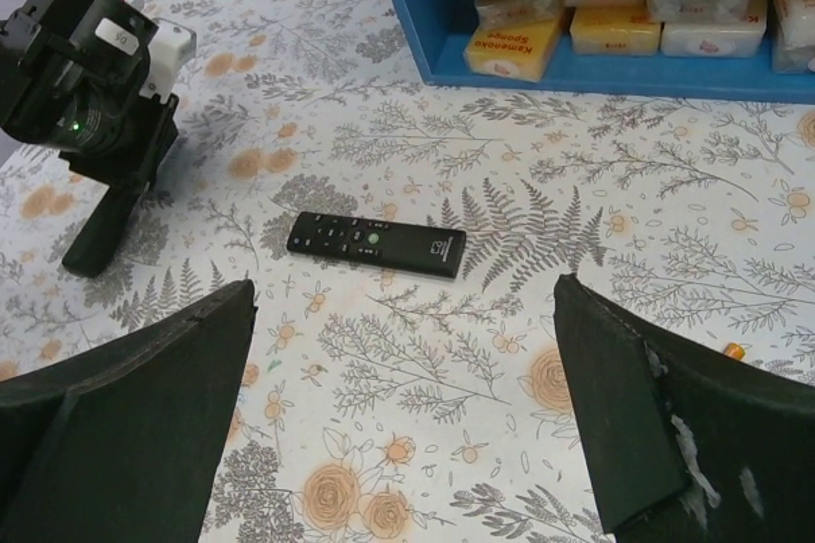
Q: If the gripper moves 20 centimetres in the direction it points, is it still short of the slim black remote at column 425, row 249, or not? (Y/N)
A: N
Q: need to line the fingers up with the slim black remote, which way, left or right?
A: right
